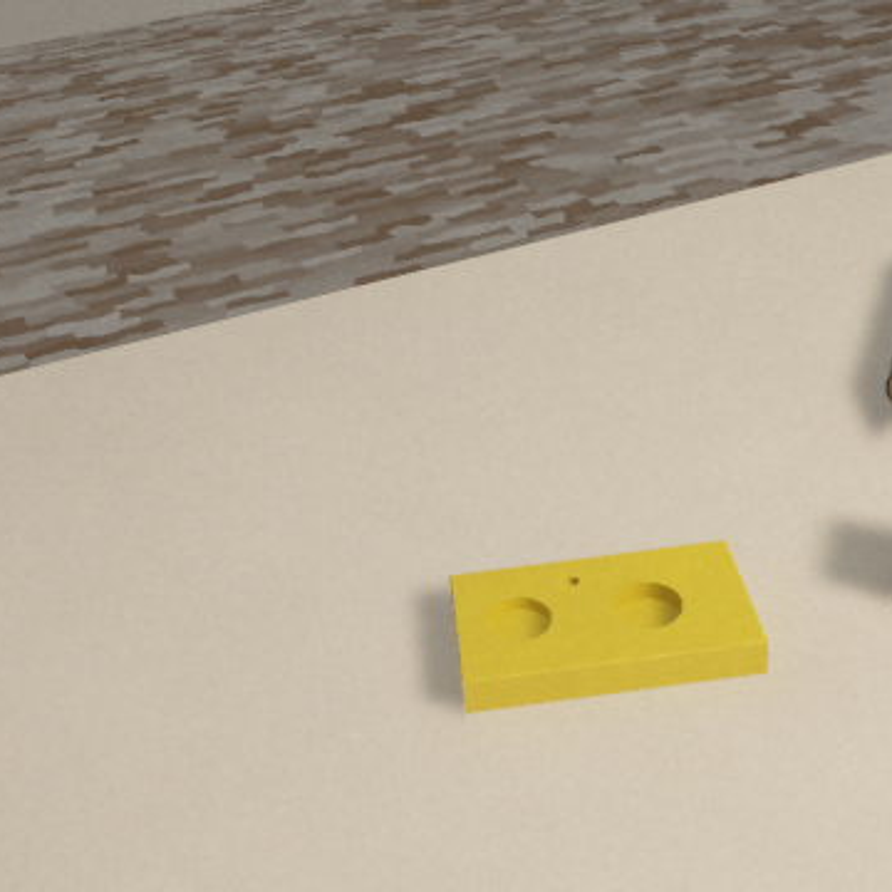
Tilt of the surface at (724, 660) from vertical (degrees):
2°
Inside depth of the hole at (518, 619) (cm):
0.5 centimeters
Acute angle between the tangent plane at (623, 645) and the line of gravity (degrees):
90°
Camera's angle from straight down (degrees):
57°
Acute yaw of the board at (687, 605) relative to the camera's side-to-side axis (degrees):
4°
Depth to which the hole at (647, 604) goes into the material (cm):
0.7 centimeters
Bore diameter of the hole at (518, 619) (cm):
2.1 centimeters
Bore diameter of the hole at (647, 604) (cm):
2.2 centimeters
